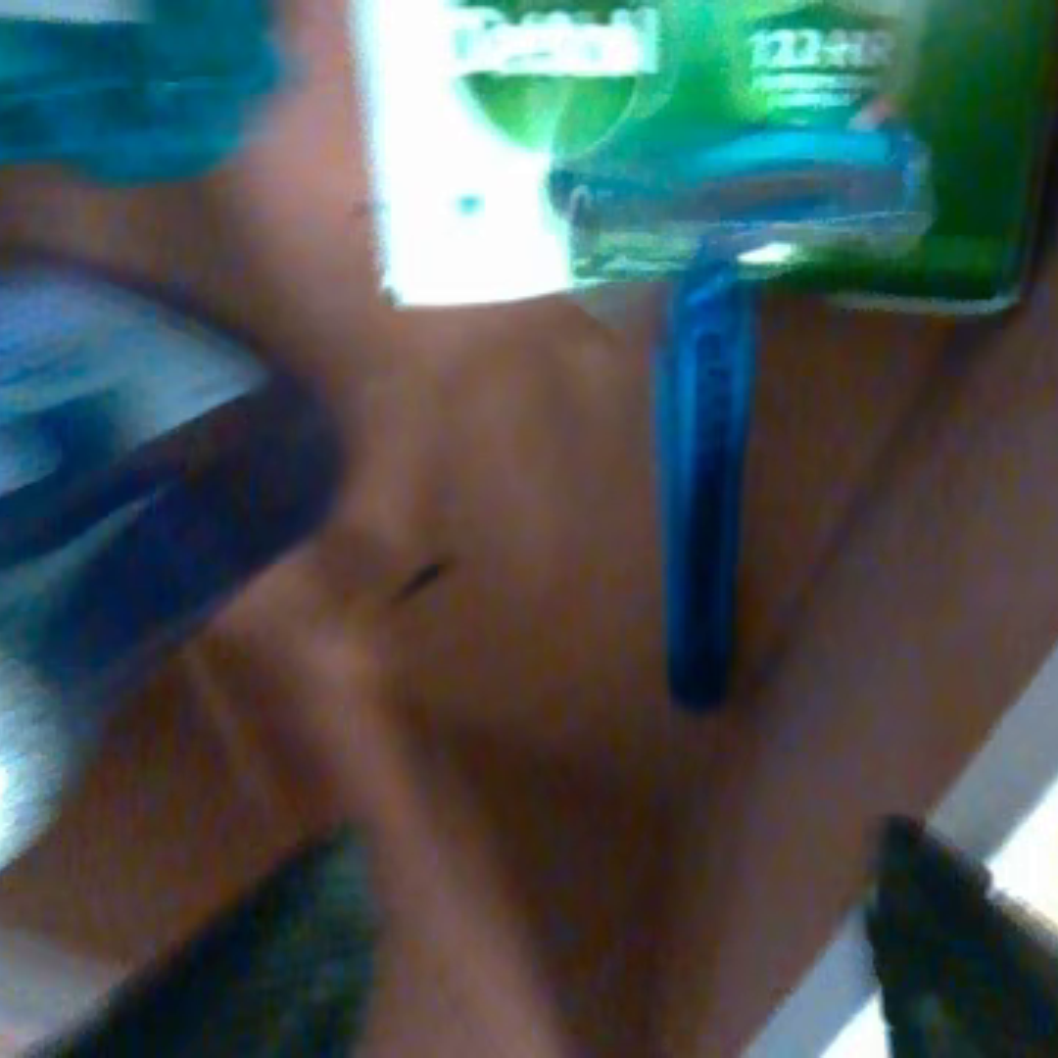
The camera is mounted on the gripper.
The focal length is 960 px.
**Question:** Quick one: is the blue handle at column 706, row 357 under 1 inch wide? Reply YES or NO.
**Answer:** YES.

